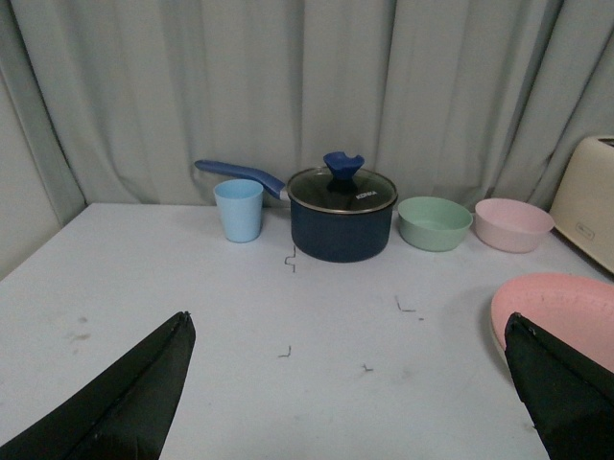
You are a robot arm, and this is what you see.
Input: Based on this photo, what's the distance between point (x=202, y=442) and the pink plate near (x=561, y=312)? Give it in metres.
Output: 0.443
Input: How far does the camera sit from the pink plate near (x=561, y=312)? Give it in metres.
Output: 0.476
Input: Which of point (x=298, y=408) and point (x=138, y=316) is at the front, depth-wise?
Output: point (x=298, y=408)
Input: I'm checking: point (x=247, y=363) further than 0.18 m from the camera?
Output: Yes.
